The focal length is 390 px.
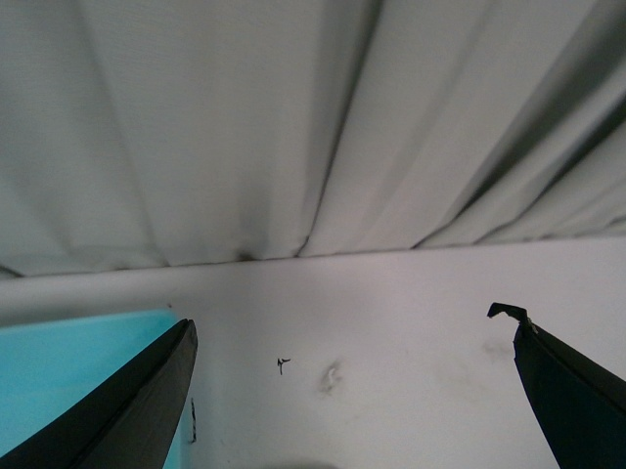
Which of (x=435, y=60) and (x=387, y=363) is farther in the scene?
(x=387, y=363)

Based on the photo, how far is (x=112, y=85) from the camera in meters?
0.189

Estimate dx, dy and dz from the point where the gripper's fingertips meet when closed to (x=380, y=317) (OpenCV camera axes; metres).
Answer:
(0.061, 0.059, 0.307)

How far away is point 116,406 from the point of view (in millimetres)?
68

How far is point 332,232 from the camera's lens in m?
0.376

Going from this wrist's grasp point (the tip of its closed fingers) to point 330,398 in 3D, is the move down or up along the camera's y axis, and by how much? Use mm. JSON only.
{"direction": "down", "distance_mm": 122}

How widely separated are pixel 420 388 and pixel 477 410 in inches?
2.27

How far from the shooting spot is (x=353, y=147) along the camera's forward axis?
0.860 feet

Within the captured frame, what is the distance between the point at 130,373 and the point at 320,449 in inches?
11.56

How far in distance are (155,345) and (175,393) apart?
0.012 m

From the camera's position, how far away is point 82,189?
0.268 metres

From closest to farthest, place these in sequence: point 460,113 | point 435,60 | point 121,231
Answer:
point 435,60
point 460,113
point 121,231

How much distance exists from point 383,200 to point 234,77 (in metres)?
0.170

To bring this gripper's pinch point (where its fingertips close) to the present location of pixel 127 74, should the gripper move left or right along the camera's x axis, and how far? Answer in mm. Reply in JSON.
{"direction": "left", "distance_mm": 97}

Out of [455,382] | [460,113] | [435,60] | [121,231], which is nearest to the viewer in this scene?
[435,60]

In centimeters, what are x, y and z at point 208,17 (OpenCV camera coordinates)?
(-4.7, -10.0, 17.4)

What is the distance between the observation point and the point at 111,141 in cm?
23.9

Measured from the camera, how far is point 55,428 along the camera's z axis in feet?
0.210

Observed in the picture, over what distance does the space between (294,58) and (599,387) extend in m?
0.191

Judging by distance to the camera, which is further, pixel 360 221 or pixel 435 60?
pixel 360 221

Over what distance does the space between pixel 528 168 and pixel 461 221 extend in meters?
0.092

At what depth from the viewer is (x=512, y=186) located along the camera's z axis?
345 mm

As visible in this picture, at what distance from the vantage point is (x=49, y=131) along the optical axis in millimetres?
223

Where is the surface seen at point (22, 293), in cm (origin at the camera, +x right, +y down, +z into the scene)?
(-27.3, 5.0, 36.3)

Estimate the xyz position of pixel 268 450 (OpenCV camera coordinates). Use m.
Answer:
(-0.036, 0.173, 0.319)

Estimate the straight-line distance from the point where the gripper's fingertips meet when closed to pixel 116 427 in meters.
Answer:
0.056
